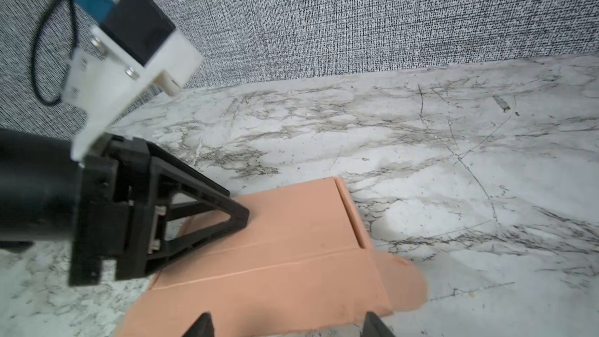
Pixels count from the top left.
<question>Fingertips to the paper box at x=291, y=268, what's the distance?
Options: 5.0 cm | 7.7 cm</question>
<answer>5.0 cm</answer>
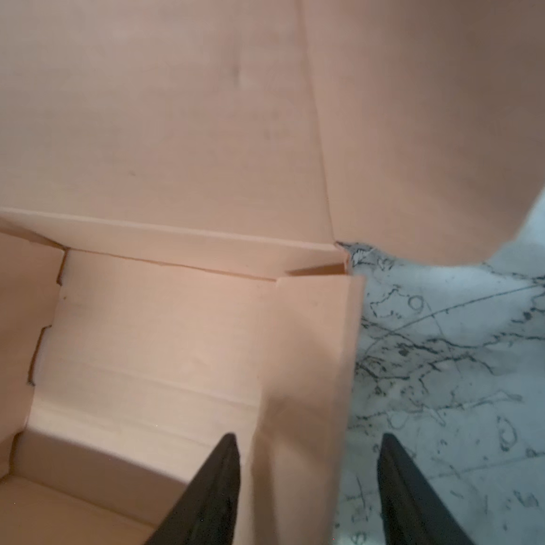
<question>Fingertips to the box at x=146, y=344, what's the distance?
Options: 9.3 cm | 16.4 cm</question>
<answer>9.3 cm</answer>
